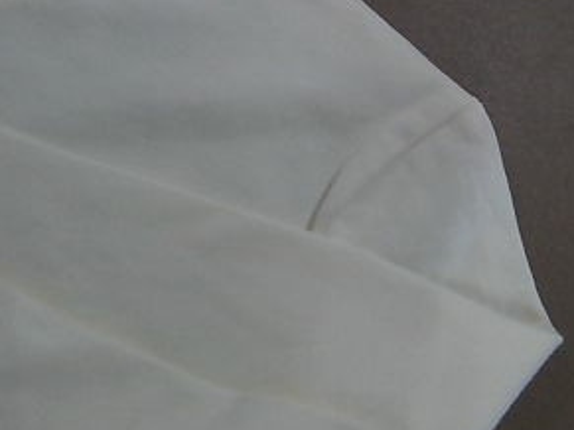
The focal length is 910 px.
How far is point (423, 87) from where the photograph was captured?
277 millimetres

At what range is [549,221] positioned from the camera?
0.281m

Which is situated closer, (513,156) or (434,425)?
(434,425)

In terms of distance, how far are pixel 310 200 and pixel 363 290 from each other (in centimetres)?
3.0

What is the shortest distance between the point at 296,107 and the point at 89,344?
0.088 m

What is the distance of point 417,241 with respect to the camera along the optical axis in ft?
0.881

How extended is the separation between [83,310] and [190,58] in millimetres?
77

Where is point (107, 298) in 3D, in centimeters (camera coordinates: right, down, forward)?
(-4.8, 2.2, 24.9)

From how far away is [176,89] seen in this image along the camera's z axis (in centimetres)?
26.4

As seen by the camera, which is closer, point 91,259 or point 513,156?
point 91,259

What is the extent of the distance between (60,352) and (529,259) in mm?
138

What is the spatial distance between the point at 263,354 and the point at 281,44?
0.091 m

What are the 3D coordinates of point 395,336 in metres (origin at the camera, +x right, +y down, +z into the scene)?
(0.031, 0.034, 0.263)

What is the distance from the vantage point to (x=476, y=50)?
28.6 centimetres

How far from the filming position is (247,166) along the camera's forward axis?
264 mm

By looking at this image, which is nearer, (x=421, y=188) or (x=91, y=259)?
(x=91, y=259)

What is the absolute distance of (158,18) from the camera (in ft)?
0.872

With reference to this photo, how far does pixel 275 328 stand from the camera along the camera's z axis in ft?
0.842

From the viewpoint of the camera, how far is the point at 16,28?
0.258 metres

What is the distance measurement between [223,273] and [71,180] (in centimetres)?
4.9

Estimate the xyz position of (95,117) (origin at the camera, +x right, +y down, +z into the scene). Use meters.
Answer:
(-0.054, -0.028, 0.258)
